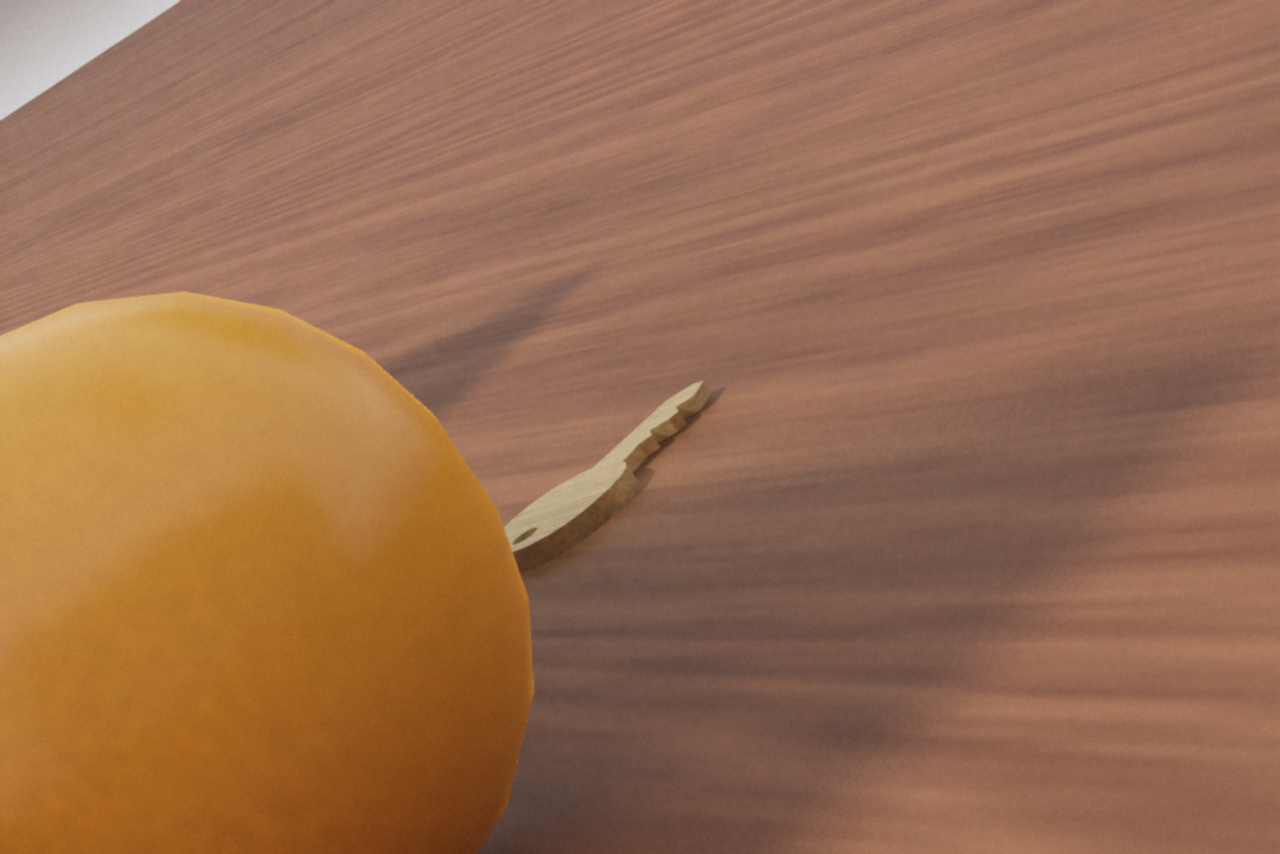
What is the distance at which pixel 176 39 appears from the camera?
3.414 meters

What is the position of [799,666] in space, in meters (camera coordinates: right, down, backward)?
(0.016, 0.024, -0.314)

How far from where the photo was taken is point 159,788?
270 mm

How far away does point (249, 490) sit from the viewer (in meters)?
0.277

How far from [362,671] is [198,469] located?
0.023 metres

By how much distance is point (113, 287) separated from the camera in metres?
1.148

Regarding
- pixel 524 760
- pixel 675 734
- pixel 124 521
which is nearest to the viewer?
pixel 124 521

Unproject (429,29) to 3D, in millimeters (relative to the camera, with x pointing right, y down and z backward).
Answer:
(-92, -174, -1375)

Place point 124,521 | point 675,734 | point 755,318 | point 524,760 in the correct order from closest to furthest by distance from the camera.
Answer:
point 124,521, point 675,734, point 524,760, point 755,318

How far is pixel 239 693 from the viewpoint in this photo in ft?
0.891

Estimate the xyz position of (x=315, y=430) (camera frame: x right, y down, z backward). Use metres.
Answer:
(-0.029, 0.000, -0.284)

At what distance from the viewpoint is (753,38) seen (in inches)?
29.29

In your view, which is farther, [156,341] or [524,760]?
[524,760]

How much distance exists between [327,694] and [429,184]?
0.594 meters

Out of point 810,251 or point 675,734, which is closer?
point 675,734

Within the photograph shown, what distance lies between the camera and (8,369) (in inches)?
11.30

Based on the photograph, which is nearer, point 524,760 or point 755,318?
point 524,760

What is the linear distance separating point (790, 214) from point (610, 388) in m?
0.058

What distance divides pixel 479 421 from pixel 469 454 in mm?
20

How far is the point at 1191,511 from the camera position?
0.946 ft

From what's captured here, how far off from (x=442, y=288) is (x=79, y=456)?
403 millimetres

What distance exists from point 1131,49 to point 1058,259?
97mm

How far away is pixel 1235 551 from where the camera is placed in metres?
0.273
